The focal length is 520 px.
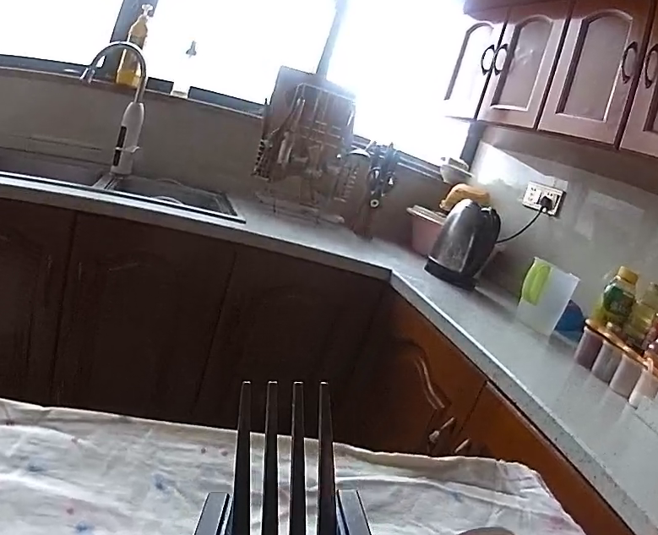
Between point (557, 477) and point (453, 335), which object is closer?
point (557, 477)

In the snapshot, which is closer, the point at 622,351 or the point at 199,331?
the point at 622,351

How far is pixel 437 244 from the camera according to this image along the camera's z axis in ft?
4.49

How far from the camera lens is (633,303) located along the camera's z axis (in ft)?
3.65

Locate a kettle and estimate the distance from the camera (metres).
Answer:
(462, 242), 1.330 metres

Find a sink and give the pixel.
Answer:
(84, 173)

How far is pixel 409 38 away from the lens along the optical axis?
1.83 m

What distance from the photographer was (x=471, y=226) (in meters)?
1.32

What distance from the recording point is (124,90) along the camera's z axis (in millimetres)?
1437

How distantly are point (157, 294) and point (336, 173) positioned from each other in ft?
2.19

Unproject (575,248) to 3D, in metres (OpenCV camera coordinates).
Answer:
(0.718, -0.082, 1.408)

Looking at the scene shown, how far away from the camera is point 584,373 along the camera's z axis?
3.130 ft

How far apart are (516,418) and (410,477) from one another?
0.33m

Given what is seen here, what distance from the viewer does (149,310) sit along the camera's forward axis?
109.3 centimetres

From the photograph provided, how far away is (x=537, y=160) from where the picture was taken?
5.431ft

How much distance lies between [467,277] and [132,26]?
1318 millimetres

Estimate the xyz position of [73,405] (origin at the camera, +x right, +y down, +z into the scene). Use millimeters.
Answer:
(-606, 310, 1103)

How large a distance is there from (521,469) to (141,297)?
2.777 ft

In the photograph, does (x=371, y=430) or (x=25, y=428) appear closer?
(x=25, y=428)
